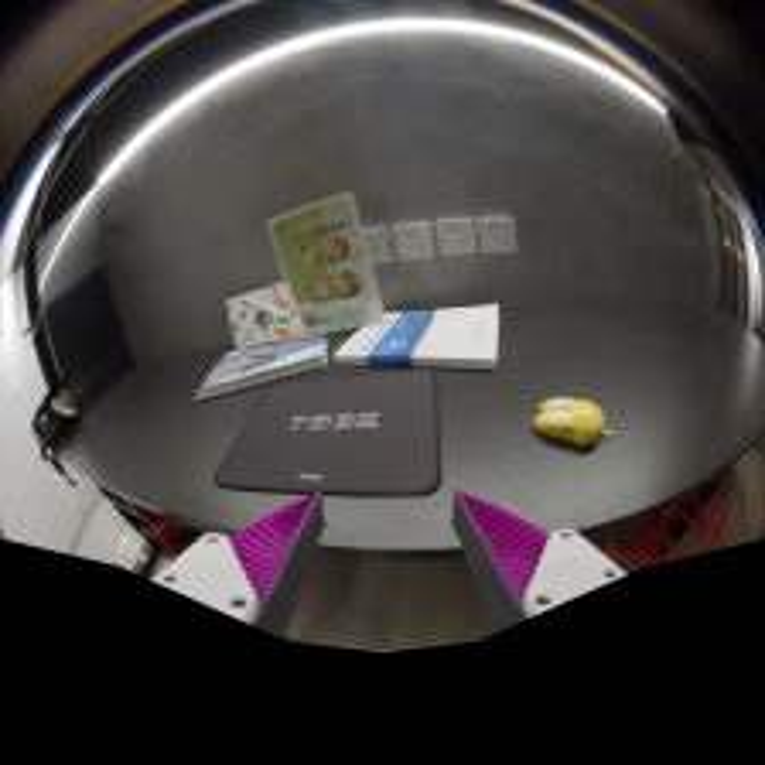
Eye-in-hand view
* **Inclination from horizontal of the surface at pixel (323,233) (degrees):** 90
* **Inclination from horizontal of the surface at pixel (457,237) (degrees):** 88
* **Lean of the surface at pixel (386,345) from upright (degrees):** 89
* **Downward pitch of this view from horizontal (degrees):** 31
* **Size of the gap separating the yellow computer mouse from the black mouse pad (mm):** 115
